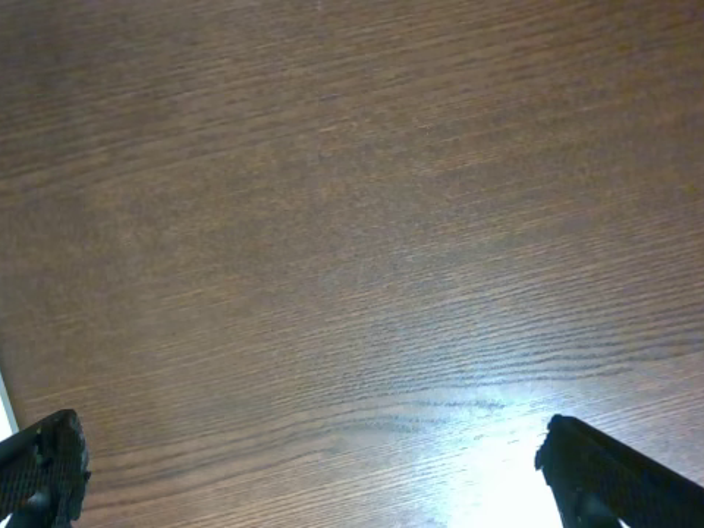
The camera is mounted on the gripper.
Point [3, 321] sits 23.8 centimetres from the camera.
Looking through the camera, point [363, 189] is about 25.4 centimetres away.
The distance between the lens and point [607, 184] is 26.8 centimetres.
